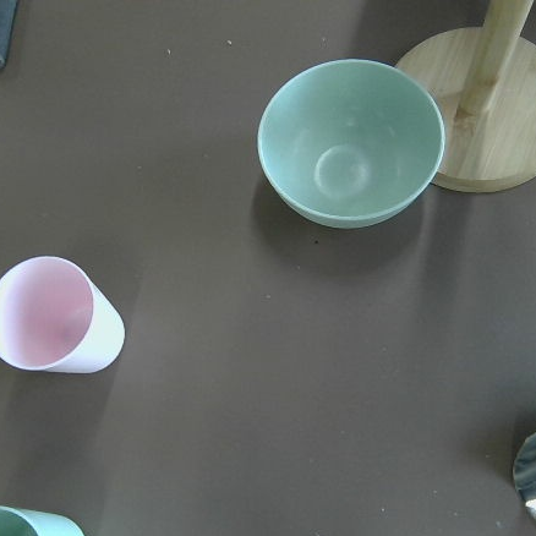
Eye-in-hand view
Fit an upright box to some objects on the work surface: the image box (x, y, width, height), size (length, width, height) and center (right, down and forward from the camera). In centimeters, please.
1. mint green bowl: [258, 59, 186, 169]; [13.0, 12.8, 5.6]; [6.3, -8.8, 44.5] cm

